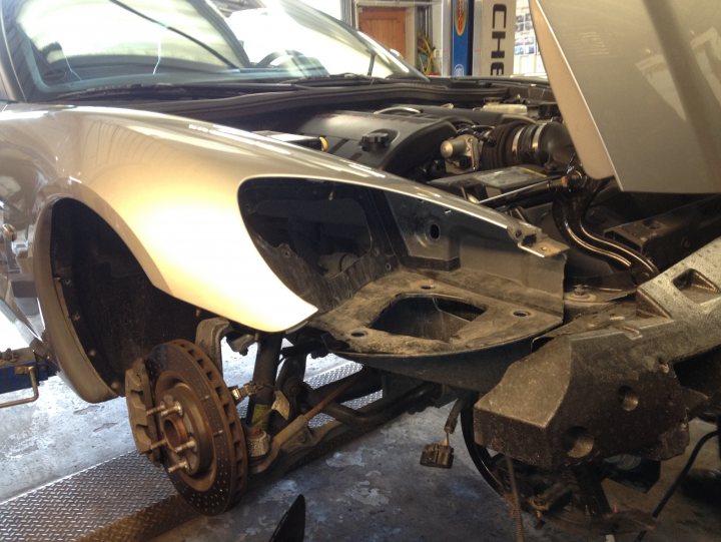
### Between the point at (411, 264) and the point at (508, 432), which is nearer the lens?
The point at (508, 432)

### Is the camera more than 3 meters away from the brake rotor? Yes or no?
No

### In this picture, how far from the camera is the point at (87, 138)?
1.74 meters

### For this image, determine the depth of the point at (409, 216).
1.82 meters

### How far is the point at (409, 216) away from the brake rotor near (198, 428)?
0.53 meters

